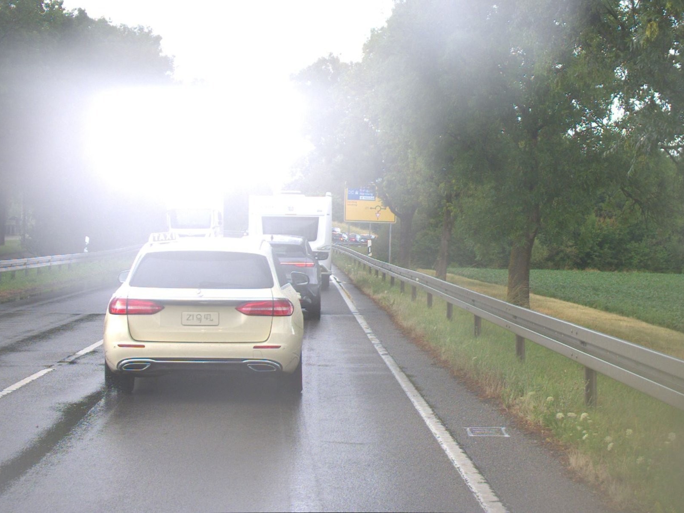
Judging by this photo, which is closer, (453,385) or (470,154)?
(453,385)

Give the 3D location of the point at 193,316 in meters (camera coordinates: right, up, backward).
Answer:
(-1.29, -0.52, -12.65)

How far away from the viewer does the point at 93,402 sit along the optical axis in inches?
499

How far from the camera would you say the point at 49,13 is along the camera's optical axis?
55499 millimetres

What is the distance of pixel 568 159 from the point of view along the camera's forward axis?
33177 mm

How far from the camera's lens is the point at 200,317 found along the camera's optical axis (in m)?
12.7

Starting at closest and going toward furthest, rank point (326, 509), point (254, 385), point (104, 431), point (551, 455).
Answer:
point (326, 509) → point (551, 455) → point (104, 431) → point (254, 385)

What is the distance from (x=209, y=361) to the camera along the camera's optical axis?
12.6 metres

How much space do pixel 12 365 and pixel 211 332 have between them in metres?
4.18

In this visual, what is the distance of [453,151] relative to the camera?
3597 cm

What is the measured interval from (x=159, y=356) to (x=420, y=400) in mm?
2395

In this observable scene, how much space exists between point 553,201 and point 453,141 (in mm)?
4015

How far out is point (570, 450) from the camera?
10.2 m

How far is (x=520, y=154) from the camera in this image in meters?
33.2

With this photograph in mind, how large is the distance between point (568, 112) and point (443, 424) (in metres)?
22.8

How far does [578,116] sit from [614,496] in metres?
25.0

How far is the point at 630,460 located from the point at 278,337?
166 inches

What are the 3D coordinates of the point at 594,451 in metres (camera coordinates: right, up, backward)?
(1.66, -1.27, -9.65)

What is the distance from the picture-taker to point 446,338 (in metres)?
19.6

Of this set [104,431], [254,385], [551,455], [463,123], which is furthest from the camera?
[463,123]

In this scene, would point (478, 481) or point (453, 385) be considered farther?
point (453, 385)

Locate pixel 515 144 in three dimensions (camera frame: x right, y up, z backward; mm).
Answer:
(3978, 2539, -33553)

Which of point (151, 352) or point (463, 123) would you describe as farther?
point (463, 123)
